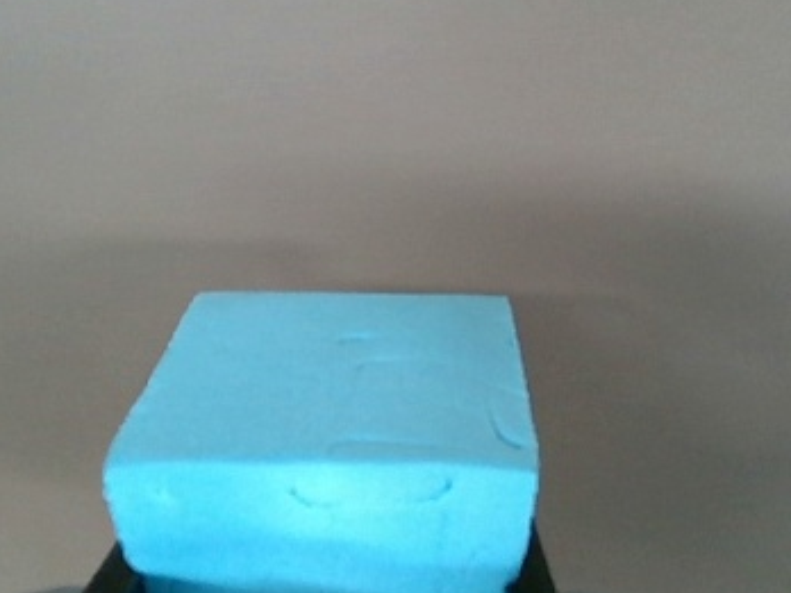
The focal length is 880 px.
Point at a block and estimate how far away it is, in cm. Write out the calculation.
Position in the image: (326, 460)
Edges: (117, 530), (528, 530)
Size in pixels = 528 − 117 = 411 px
Physical size ≈ 5.8 cm
Distance = focal length × physical size ÷ size in pixels = 880 × 5.8 ÷ 411 = 12.4 cm
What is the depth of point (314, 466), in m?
0.118
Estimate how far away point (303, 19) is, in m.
0.234
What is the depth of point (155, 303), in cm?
25.2
